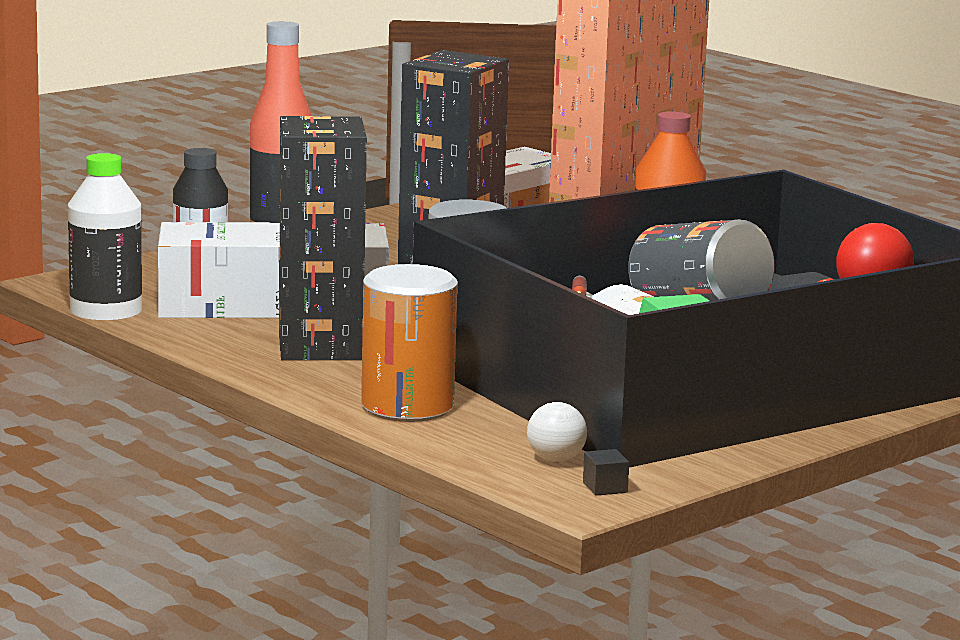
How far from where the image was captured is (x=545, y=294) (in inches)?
74.69

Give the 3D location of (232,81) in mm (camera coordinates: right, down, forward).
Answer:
(-733, -706, 7265)

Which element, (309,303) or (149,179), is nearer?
(309,303)

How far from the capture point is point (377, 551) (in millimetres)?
3537

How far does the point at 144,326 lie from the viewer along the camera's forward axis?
214.3 centimetres

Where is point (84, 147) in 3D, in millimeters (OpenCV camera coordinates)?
(-1037, -452, 6432)

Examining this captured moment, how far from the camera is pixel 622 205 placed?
216.0 centimetres

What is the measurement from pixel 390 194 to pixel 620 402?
197.5cm

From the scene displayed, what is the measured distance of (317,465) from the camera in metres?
4.282

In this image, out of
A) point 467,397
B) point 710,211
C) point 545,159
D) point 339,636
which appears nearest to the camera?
point 467,397

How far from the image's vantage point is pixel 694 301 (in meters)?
1.926

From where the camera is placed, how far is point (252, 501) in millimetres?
4113

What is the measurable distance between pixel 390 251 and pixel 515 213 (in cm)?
31.9

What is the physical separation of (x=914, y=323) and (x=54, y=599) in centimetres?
204.2

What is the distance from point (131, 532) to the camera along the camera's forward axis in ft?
13.023

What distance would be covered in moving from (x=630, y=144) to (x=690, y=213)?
0.393ft

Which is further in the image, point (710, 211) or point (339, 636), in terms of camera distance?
point (339, 636)

